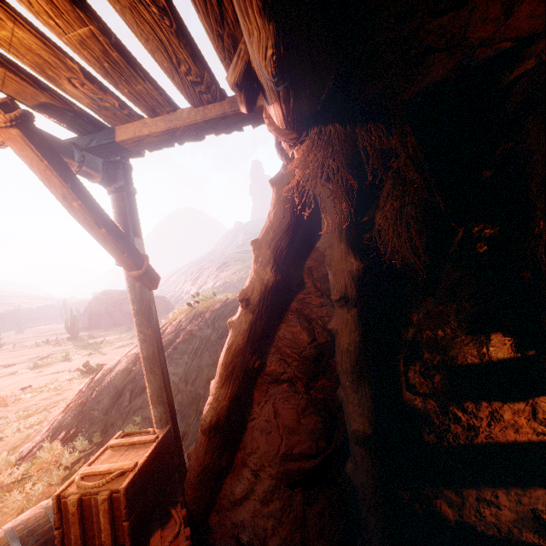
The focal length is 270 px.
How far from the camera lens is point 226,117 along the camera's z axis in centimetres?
259

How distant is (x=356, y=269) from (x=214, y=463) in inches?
106

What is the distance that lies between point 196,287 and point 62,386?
4797 cm

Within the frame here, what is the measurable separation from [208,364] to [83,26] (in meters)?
5.02

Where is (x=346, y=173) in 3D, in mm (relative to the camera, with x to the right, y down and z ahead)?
(598, -806, 2213)

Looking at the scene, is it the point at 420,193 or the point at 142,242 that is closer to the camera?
the point at 420,193

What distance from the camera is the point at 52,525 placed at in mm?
3184

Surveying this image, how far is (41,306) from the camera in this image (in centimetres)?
6662

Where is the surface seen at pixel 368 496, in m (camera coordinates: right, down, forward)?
(0.92, 2.16, 2.65)

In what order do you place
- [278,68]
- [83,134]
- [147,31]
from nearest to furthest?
[278,68] < [147,31] < [83,134]

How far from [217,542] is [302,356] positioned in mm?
2192

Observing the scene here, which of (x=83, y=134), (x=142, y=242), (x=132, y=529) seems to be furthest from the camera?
(x=142, y=242)

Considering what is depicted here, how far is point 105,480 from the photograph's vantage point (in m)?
2.51

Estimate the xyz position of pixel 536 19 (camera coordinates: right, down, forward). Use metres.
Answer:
(1.69, -1.63, 1.75)

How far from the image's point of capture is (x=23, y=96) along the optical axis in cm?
221

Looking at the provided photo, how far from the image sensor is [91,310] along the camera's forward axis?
35.6 meters

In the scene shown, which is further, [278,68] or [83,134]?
[83,134]

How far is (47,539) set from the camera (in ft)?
10.2

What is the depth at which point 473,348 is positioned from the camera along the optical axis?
117 inches

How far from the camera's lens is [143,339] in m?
3.46

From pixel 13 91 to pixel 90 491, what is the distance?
3435 millimetres

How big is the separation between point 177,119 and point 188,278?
216ft

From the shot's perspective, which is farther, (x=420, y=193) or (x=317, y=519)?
(x=317, y=519)
